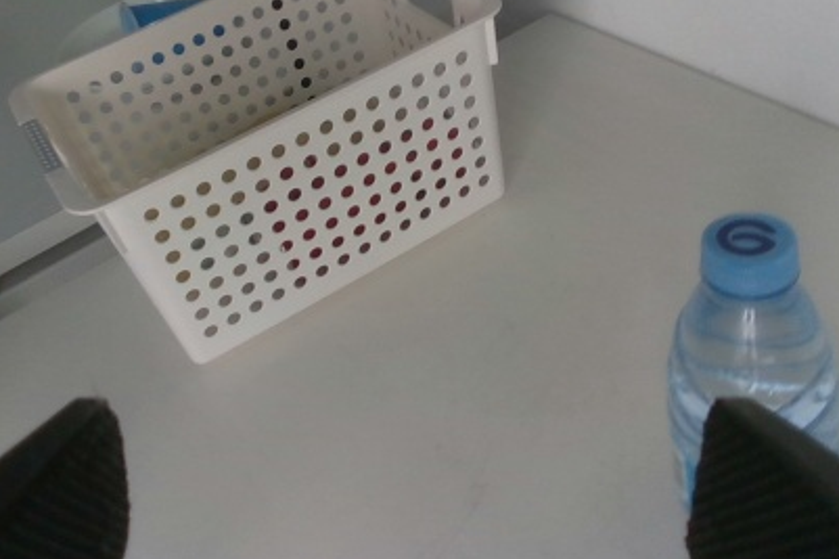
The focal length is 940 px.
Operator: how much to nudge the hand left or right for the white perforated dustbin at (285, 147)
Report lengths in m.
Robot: Left 0.051 metres.
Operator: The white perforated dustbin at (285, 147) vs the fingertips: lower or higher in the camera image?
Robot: Higher.
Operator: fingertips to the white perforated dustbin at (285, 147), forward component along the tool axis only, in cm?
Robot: Around 39.6 centimetres.
